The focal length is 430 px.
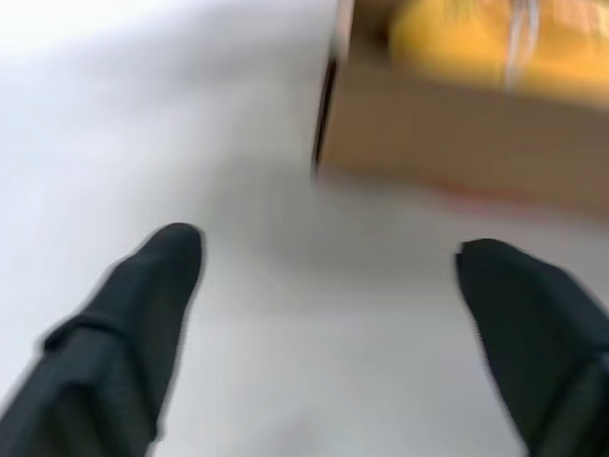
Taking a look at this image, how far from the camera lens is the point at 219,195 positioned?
17.1cm

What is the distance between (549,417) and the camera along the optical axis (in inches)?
2.75

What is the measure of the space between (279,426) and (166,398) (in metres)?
0.06

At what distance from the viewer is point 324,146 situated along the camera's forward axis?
0.18 m

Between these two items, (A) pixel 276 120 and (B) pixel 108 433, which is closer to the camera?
(B) pixel 108 433

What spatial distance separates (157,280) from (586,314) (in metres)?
0.07

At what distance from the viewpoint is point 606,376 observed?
6.3cm

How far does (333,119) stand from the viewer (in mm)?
168

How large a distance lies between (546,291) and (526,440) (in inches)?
1.06

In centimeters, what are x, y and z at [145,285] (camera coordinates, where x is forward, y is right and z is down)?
(7.0, -2.6, 0.9)

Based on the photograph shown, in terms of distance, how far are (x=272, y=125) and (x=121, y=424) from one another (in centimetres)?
14.8

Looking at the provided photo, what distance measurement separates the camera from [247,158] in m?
0.18

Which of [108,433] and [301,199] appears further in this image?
[301,199]

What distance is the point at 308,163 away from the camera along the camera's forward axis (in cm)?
17.9

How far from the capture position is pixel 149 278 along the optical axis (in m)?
0.07

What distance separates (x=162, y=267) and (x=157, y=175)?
10.9 cm

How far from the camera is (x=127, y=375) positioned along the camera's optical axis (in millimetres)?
66

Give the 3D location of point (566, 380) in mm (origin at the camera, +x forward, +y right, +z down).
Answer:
(67, 42, 24)

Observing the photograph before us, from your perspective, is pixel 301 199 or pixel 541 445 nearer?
pixel 541 445

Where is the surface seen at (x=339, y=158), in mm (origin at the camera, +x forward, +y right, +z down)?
(183, 15, -30)
